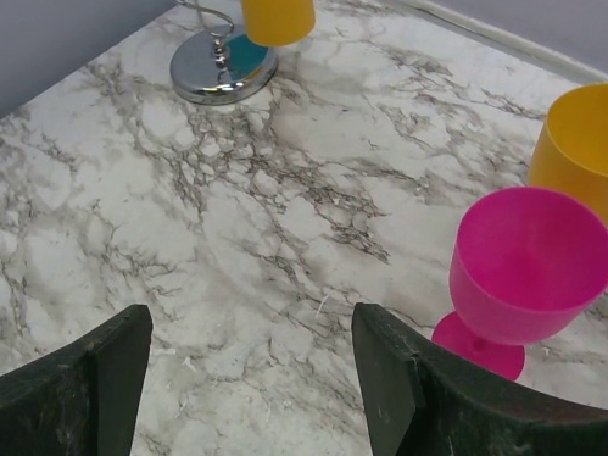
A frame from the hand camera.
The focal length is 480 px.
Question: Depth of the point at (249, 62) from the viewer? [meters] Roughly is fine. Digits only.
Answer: 0.63

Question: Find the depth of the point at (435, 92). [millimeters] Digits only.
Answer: 593

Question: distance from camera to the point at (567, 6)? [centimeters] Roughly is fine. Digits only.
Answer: 58

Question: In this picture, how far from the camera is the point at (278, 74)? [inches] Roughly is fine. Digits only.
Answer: 25

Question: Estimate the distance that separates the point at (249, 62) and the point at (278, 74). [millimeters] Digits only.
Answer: 41

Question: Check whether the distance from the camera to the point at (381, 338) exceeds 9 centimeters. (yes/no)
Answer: Yes.

